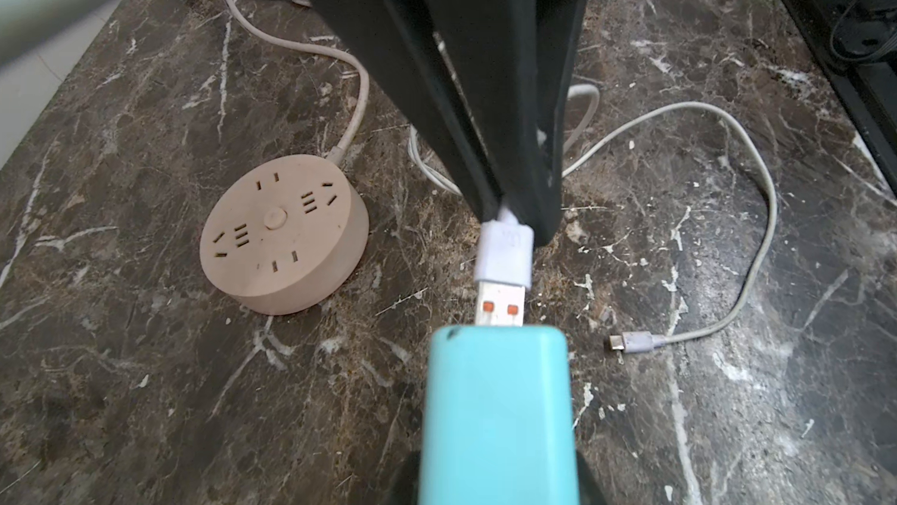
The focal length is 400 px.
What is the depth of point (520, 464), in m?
0.065
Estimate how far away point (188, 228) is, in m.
0.303
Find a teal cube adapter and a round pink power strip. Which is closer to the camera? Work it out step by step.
Teal cube adapter: at (499, 430), depth ≈ 6.6 cm
Round pink power strip: at (285, 235), depth ≈ 24.9 cm
Depths: 6.6 < 24.9
Closer to the camera: teal cube adapter
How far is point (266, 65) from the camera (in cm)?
38.8
